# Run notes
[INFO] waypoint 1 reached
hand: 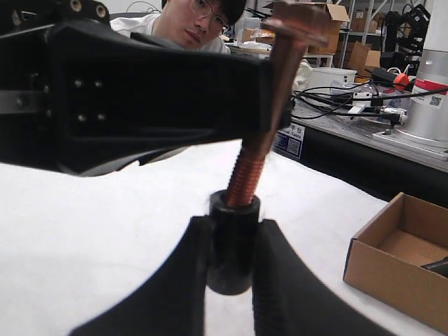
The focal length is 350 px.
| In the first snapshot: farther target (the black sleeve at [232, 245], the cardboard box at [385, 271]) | cardboard box |
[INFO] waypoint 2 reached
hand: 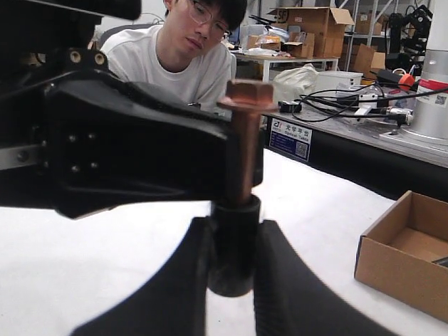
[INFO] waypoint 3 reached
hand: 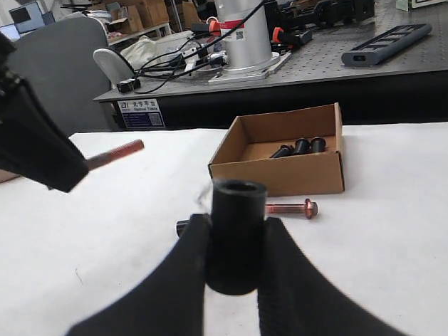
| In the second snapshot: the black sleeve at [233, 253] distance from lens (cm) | 11 |
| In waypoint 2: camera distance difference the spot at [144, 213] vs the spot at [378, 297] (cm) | 13 |
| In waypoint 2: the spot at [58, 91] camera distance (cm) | 12 |
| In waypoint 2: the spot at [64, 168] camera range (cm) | 12 |
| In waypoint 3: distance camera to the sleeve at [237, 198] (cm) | 11 |
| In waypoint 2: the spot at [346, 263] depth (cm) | 36 |
